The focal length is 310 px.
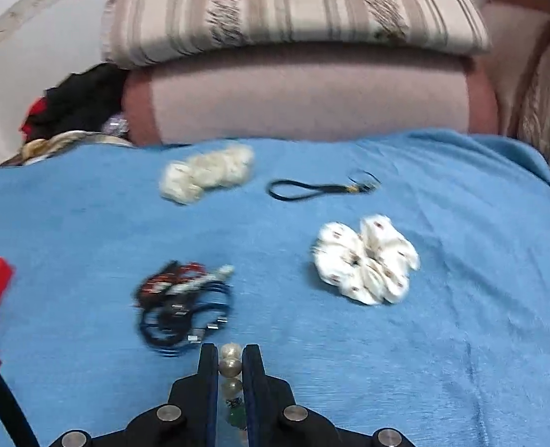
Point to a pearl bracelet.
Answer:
(231,368)

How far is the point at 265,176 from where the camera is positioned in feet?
1.383

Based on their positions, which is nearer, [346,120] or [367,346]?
[367,346]

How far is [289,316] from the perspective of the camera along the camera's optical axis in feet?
0.818

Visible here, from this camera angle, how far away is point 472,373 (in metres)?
0.186

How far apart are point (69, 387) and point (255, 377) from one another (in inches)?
8.57

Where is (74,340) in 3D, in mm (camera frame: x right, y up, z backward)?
(-190, -107, -232)

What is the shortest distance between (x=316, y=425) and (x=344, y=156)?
440 mm

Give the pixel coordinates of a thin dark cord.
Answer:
[318, 188]

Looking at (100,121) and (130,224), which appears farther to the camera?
(100,121)

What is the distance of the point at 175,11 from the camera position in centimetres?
44.9

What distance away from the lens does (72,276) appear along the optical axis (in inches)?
11.74

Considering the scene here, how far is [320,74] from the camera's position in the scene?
50.7 centimetres

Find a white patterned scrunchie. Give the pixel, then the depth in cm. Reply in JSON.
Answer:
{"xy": [368, 260], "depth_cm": 25.9}

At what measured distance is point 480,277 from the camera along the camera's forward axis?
24.9cm

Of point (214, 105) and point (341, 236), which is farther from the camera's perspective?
point (214, 105)

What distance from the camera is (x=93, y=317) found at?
25.3 cm

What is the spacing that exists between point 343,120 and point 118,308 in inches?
18.92

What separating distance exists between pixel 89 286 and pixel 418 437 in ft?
1.118

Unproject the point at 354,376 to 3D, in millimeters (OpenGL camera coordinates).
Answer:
(63, -109, -202)
